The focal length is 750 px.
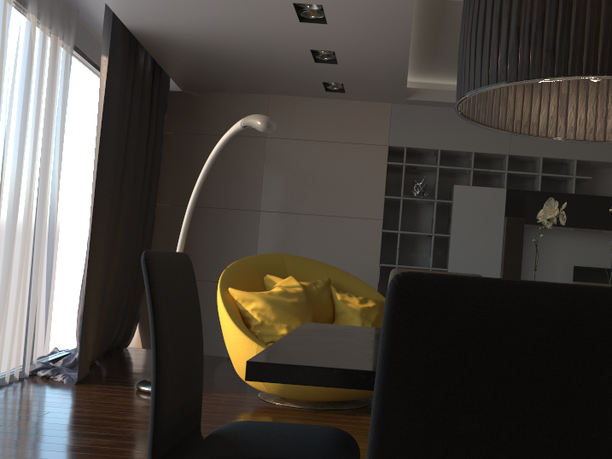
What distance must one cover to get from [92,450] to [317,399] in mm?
1598

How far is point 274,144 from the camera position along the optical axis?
23.5ft

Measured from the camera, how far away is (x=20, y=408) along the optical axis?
4459 mm

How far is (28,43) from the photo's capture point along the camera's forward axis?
5.02m

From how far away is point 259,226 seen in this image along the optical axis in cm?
713

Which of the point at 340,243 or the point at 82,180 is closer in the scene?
the point at 82,180

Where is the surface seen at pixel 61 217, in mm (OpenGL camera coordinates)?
(-1910, 94, -6159)

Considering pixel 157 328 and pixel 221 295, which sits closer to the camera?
pixel 157 328

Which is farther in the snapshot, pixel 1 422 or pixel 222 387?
pixel 222 387

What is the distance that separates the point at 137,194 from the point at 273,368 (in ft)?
17.4

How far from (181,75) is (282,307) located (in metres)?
2.72

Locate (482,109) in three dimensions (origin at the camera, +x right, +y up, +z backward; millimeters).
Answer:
(487, 331, -2040)

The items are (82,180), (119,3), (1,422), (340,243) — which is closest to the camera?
(1,422)

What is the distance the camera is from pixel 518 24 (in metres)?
1.70

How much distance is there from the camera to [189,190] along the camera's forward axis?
24.1 feet

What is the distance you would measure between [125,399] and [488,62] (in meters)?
3.77

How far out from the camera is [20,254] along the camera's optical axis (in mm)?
5149

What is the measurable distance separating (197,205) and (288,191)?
892 mm

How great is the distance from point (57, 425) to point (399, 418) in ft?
11.3

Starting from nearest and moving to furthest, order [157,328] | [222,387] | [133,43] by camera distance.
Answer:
[157,328] → [222,387] → [133,43]

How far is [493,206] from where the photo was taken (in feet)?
22.6

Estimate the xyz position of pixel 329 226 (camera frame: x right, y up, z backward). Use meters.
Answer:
(0.22, 0.03, -7.06)

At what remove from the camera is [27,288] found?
17.7ft
